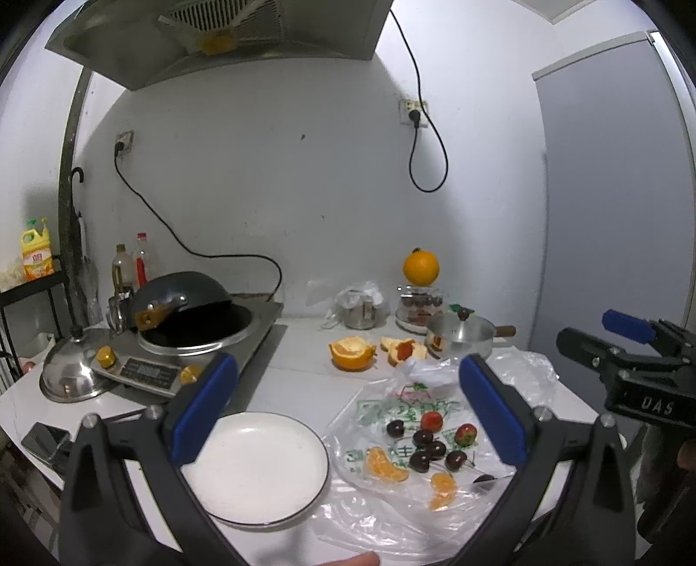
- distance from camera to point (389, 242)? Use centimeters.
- 77.5 cm
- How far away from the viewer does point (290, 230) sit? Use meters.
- 0.744 m
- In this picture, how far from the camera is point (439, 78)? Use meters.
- 0.662 m
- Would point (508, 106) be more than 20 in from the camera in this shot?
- yep
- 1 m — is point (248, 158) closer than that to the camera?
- yep
